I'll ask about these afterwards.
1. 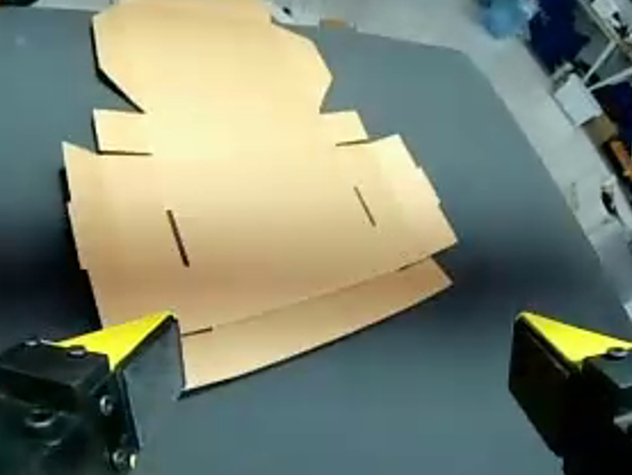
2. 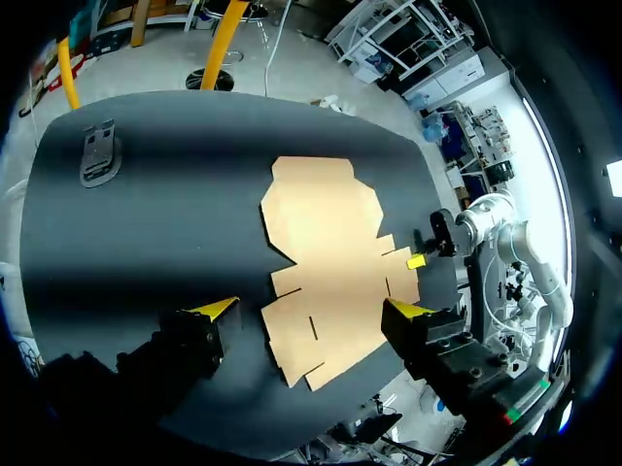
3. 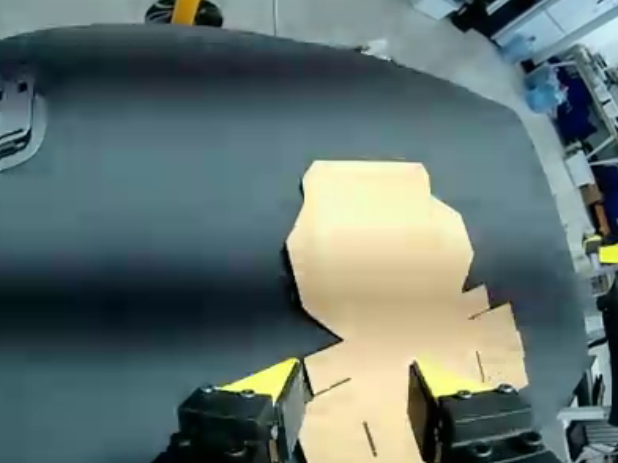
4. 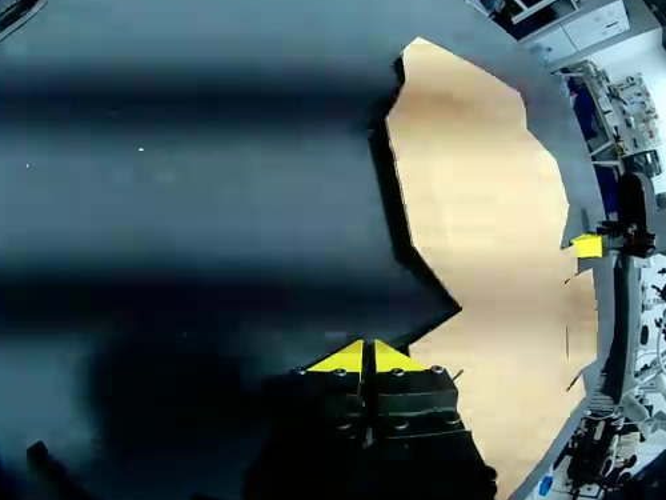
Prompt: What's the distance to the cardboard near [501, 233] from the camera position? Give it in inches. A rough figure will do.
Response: 7 inches

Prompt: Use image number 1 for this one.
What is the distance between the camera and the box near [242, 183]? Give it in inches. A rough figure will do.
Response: 15 inches

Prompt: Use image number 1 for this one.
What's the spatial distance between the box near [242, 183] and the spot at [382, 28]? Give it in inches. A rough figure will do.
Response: 89 inches

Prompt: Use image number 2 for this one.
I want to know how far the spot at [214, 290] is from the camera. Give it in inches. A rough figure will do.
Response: 9 inches

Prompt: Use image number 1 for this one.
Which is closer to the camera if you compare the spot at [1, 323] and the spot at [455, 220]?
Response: the spot at [1, 323]

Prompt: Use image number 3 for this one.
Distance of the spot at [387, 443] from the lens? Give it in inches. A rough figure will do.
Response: 11 inches

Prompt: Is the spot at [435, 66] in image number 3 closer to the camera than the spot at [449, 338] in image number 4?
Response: no

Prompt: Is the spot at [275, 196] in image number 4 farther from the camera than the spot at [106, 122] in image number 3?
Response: no

